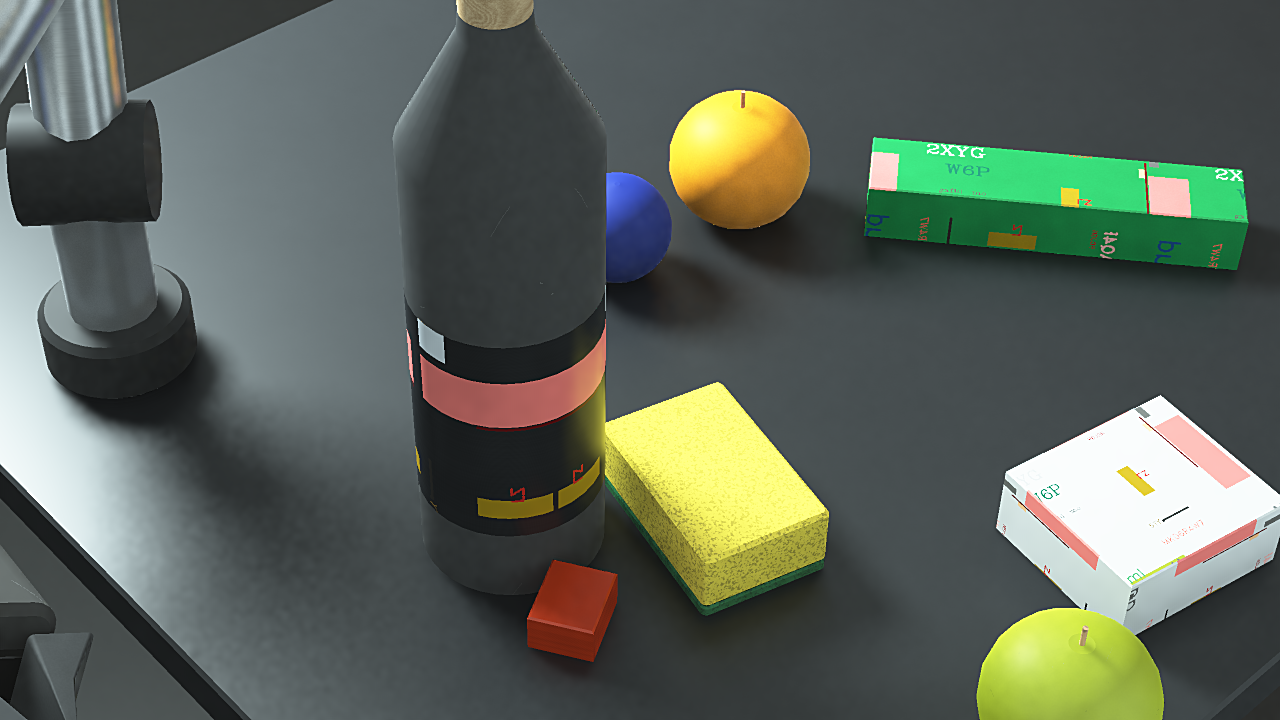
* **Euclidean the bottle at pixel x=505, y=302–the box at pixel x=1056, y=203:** 16.1 inches
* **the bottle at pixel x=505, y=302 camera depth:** 36.2 inches
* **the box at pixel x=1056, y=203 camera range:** 47.6 inches
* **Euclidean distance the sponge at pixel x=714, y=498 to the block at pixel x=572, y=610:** 3.4 inches
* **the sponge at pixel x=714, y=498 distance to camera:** 40.8 inches
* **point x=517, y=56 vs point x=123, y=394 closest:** point x=517, y=56
